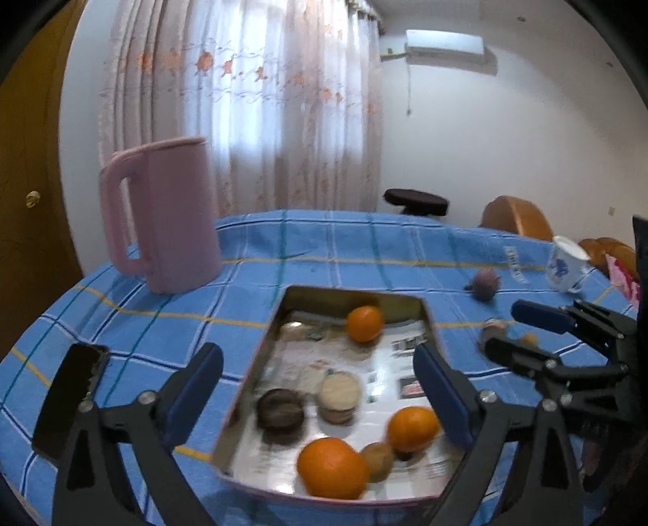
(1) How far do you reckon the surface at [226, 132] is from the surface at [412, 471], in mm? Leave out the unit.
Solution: 1235
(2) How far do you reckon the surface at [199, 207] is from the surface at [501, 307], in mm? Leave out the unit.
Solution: 463
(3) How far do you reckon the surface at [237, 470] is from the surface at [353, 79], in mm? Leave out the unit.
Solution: 2321
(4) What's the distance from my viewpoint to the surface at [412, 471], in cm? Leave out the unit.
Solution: 12.5
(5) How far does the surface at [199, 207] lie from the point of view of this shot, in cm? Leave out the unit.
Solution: 30.2
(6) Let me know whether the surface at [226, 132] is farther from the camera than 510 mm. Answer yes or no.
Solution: Yes
